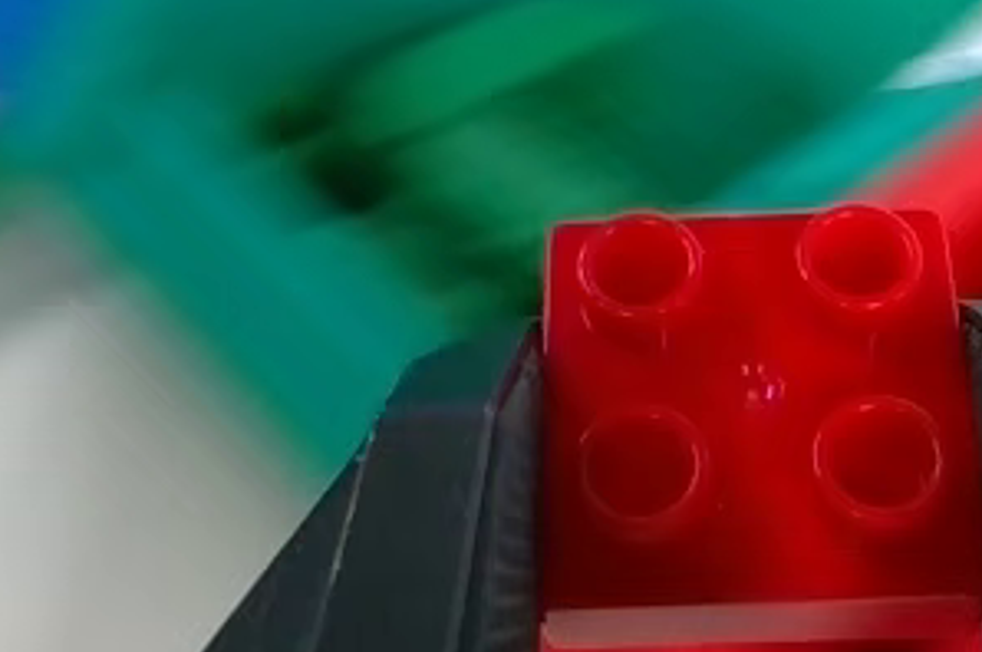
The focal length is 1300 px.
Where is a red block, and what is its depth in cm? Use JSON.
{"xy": [756, 393], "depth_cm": 9.1}
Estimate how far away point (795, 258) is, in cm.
9.5
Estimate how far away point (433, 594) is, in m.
0.063
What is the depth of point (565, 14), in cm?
26.0
